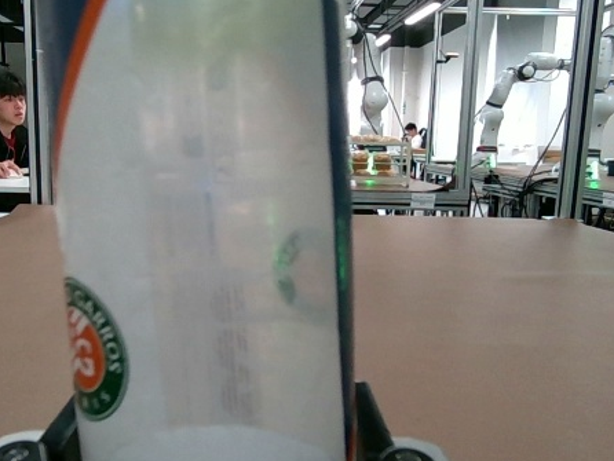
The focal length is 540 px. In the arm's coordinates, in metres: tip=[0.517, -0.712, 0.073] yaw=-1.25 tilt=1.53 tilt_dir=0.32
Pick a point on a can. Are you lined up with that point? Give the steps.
Can: pixel (190, 0)
Where the gripper would land if it went straight down: below the image
Offset right in the image ≈ -0.003 m
Offset up in the image ≈ -0.057 m (as if seen from straight overhead; perspective puts the point's pixel above the landing spot)
Image right, in the arm's axes = (cos(yaw), sin(yaw)) = (cos(-1.25), sin(-1.25)) = (0.315, -0.949)
Image up, in the arm's axes = (-sin(yaw), cos(yaw)) = (0.949, 0.315)
Move = offset right × image right + offset up × image up = -0.003 × (0.315, -0.949) + (-0.057) × (0.949, 0.315) = (-0.055, -0.015) m
Goal = tip + move = (0.517, -0.712) + (-0.055, -0.015) = (0.462, -0.727) m
Length of the move = √((-0.055)² + (-0.015)²) = 0.057 m
Lined up (within 0.02 m)? 0.057 ≥ 0.02, so no
